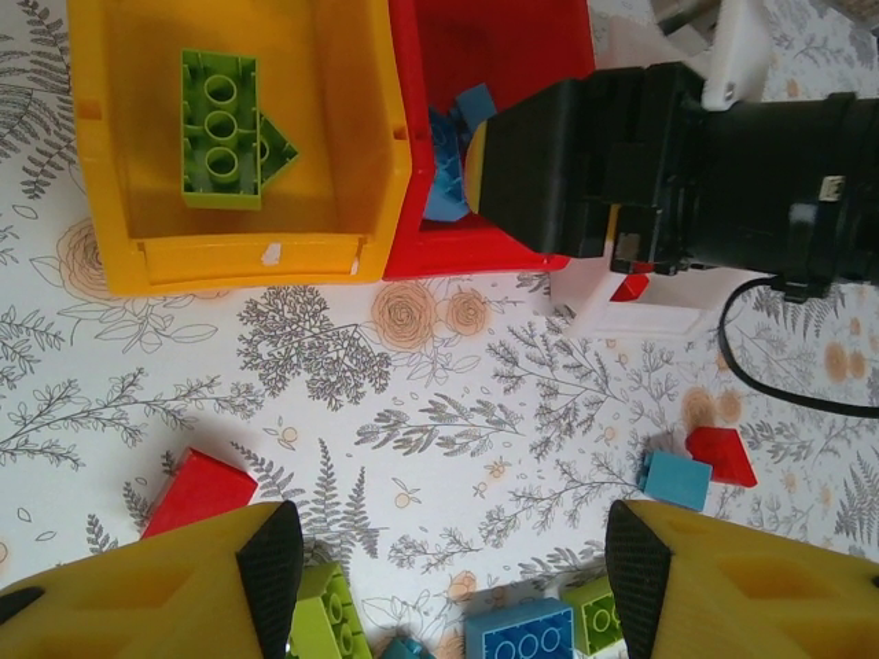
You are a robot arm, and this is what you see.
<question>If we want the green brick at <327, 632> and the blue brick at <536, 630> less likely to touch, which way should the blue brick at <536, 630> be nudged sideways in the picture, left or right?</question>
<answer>right</answer>
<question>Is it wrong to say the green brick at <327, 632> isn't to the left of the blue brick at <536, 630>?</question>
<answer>yes</answer>
